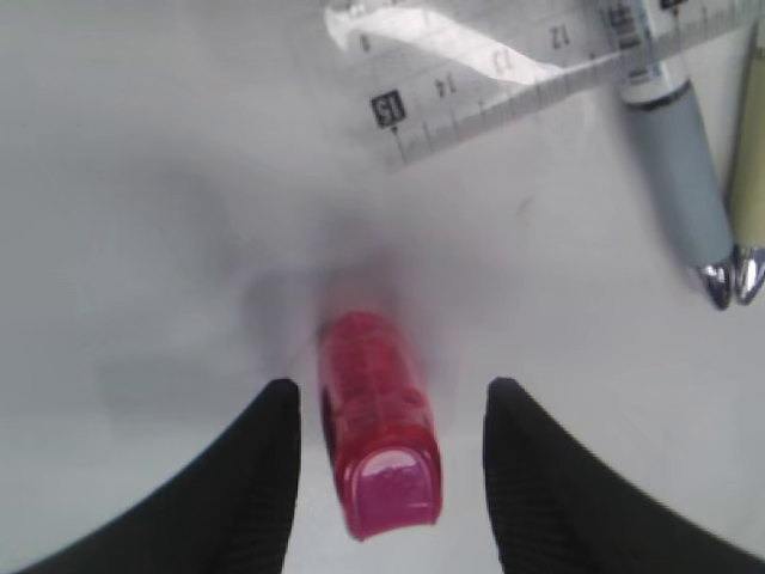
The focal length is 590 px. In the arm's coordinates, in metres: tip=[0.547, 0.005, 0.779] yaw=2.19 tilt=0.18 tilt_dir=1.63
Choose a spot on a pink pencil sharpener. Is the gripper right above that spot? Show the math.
Pink pencil sharpener: pixel (375, 417)
Spot straight below the gripper: (394, 422)
Error right in the image ≈ -0.006 m
Error up in the image ≈ 0.015 m
Image right, in the arm's axes = (cos(yaw), sin(yaw)) = (cos(2.19), sin(2.19)) = (-0.580, 0.814)
Image up, in the arm's axes = (-sin(yaw), cos(yaw)) = (-0.814, -0.580)
Move = error right × image right + error up × image up = -0.006 × (-0.580, 0.814) + 0.015 × (-0.814, -0.580) = (-0.009, -0.014) m
Target = tip + move = (0.547, 0.005) + (-0.009, -0.014) = (0.538, -0.009) m
Distance to move = √((-0.009)² + (-0.014)²) = 0.017 m
Lined up (within 0.02 m)? 0.017 < 0.02, so yes
